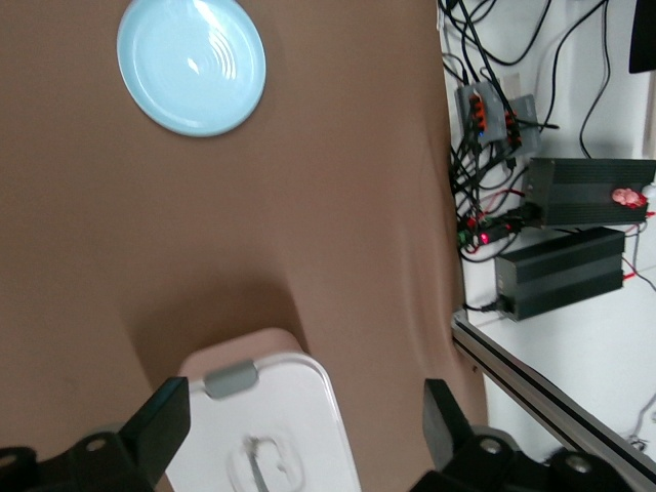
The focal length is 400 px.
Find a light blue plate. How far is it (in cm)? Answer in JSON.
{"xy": [192, 64], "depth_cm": 52.8}
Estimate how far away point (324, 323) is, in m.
0.682
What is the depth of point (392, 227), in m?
0.670
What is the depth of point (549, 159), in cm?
67.1
